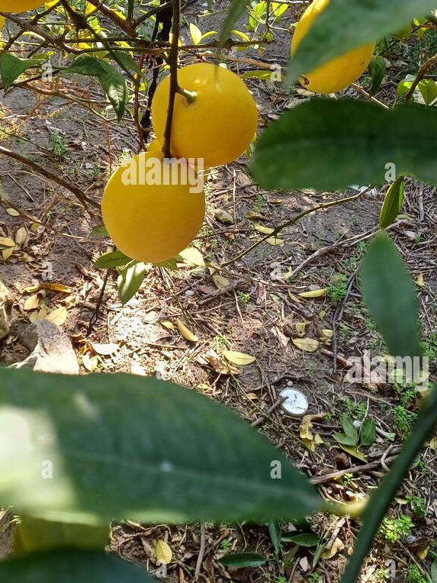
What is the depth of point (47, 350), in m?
1.51
